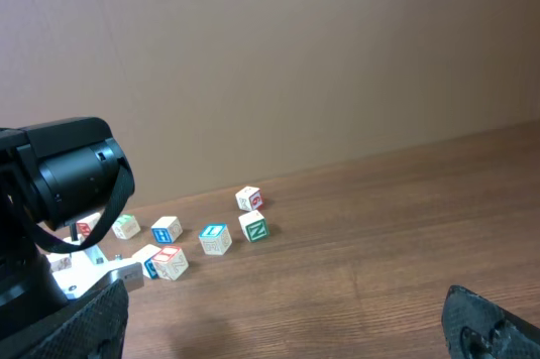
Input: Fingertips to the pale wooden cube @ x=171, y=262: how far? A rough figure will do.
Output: 35 cm
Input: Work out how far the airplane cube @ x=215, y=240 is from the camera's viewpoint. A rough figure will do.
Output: 44 cm
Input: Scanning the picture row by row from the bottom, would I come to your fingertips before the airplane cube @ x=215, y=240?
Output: yes
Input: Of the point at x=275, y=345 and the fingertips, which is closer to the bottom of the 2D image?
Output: the point at x=275, y=345
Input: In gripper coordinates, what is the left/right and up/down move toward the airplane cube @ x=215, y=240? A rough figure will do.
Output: left 10 cm; down 18 cm
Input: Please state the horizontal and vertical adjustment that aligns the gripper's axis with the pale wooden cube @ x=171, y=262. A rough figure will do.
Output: left 15 cm; down 19 cm
